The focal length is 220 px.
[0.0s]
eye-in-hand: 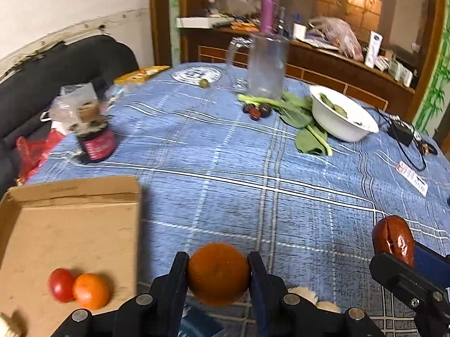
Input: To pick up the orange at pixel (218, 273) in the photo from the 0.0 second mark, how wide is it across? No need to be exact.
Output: ~3 cm
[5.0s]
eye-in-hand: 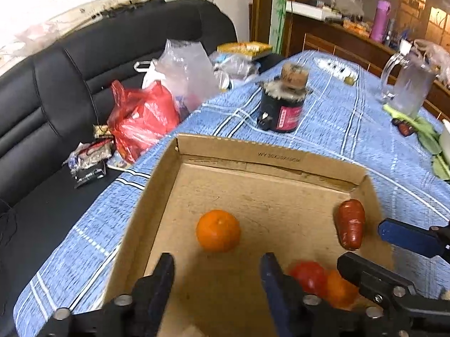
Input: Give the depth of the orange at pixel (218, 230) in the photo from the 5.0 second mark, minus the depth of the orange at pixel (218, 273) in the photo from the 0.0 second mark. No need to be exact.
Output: 6 cm
